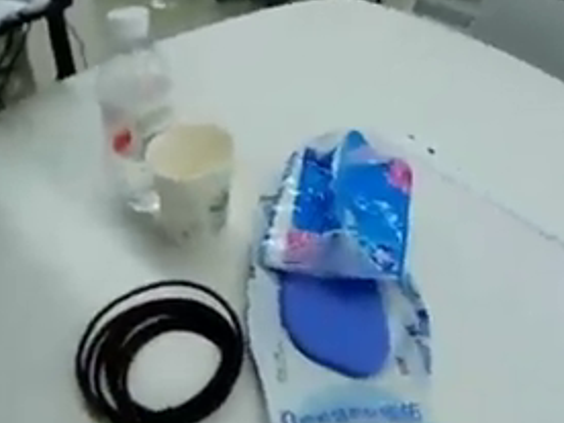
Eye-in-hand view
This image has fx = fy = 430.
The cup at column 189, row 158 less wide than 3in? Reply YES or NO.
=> YES
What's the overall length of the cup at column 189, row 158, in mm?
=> 93mm
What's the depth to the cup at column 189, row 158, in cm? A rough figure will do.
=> 32cm
